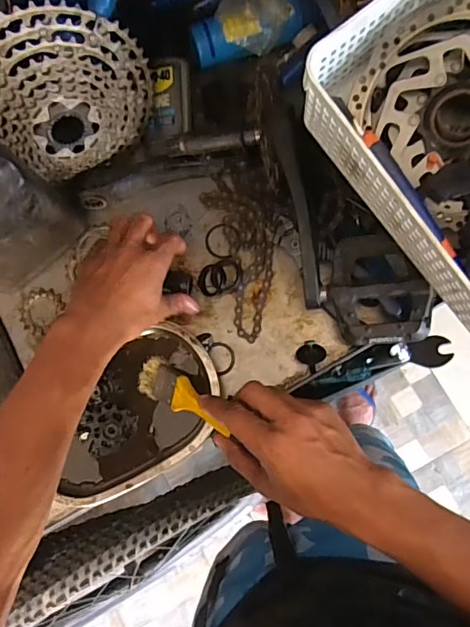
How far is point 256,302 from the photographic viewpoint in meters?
0.520

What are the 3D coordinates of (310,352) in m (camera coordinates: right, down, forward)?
(0.080, 0.041, 0.496)

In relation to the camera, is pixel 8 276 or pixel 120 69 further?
pixel 8 276

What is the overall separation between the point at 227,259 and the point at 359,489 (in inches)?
10.66

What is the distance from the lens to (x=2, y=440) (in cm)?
33.3

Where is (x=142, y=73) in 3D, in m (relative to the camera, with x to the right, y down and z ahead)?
(-0.092, -0.237, 0.465)

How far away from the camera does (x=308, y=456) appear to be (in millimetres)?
362

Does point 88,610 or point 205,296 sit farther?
point 88,610

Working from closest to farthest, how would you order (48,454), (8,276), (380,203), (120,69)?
(48,454), (380,203), (120,69), (8,276)

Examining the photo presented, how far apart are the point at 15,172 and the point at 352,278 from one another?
1.092ft

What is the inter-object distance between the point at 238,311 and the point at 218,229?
0.320 ft

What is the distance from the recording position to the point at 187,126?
514 millimetres

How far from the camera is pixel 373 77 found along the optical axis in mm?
384

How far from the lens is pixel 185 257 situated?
0.537m

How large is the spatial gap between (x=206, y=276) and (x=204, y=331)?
6.1 cm

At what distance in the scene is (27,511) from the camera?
1.083 ft

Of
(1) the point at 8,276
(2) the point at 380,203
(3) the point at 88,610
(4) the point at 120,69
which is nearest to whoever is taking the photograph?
(2) the point at 380,203

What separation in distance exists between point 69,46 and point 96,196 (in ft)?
0.510

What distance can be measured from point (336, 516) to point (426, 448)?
1.023 meters

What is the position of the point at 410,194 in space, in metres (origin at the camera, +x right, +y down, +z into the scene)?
(0.137, -0.093, 0.367)

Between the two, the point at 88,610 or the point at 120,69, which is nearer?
the point at 120,69

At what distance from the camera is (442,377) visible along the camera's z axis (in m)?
1.273

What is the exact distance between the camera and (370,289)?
46.8 cm
